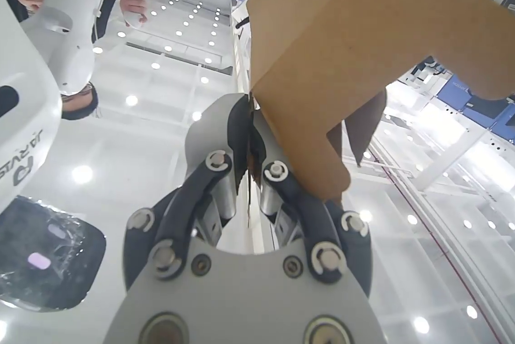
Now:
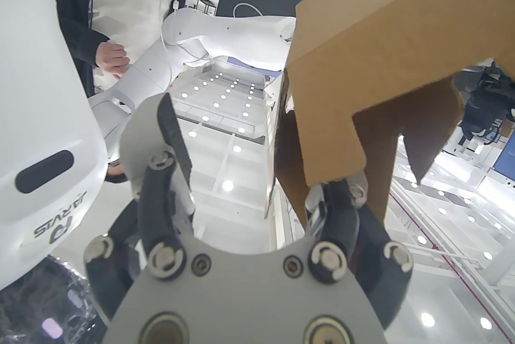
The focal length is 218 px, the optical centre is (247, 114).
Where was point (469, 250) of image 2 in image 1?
[404, 163]
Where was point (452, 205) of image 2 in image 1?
[396, 127]
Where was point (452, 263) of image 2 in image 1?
[389, 173]
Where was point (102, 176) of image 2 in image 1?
[58, 113]
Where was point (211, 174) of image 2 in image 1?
[179, 105]
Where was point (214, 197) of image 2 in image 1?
[185, 128]
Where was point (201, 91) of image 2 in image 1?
[160, 17]
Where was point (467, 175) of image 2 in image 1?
[412, 101]
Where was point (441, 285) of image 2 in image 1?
[378, 190]
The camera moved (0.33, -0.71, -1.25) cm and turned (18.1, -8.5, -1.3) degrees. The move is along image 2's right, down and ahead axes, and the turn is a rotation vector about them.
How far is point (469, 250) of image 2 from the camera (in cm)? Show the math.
Match in image 1: (404, 163)
Lens distortion: too large to triangulate
Depth by eye ≈ 538.1 cm
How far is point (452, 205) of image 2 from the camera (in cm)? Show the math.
Match in image 1: (396, 127)
Lens distortion: too large to triangulate
Depth by eye ≈ 626.6 cm
